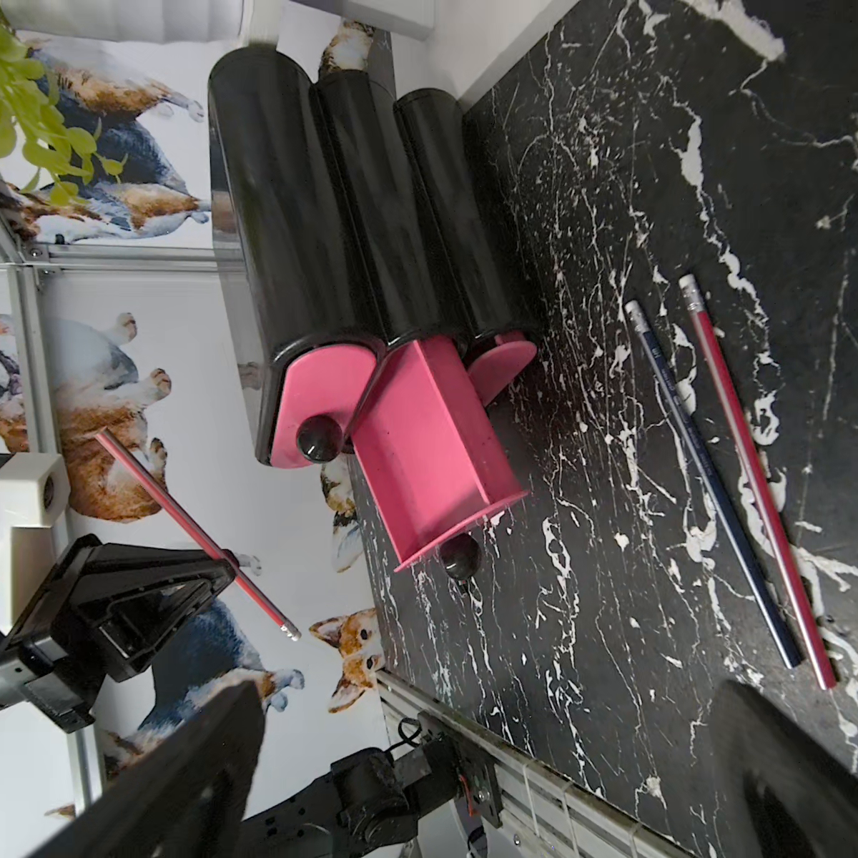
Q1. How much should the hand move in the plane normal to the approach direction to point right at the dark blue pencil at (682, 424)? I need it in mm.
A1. It's 101 millimetres right and 21 millimetres down.

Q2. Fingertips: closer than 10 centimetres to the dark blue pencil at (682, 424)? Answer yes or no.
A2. No.

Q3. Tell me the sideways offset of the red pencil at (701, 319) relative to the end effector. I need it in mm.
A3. Roughly 104 millimetres right.

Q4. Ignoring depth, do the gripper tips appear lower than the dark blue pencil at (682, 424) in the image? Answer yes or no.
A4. Yes.

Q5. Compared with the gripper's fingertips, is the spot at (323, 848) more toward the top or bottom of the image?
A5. The spot at (323, 848) is nearer the bottom of the image than the gripper's fingertips.

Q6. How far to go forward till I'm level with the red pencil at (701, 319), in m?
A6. About 0.174 metres along the axis.

